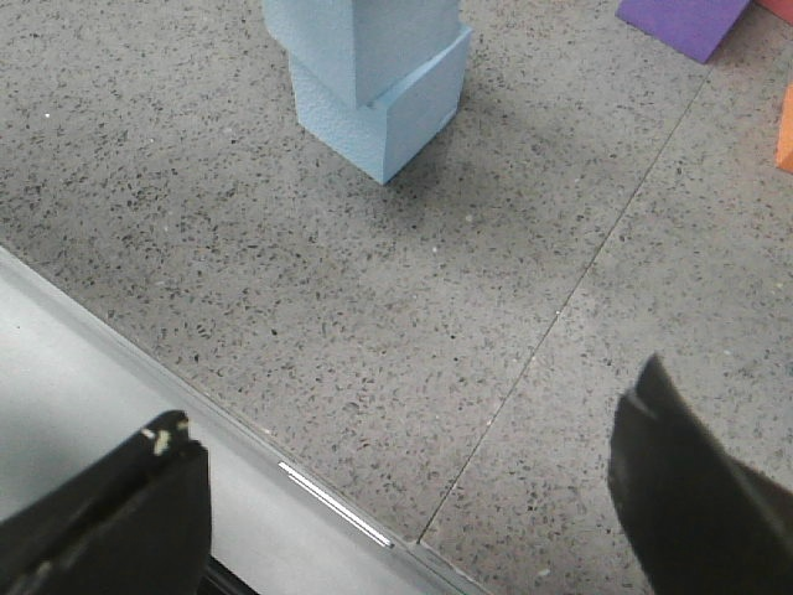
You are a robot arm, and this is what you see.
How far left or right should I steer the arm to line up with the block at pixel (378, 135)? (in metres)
0.011 metres left

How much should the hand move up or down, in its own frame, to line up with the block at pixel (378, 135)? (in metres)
0.036 metres up

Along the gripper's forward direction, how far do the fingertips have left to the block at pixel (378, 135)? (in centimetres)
18.5 centimetres

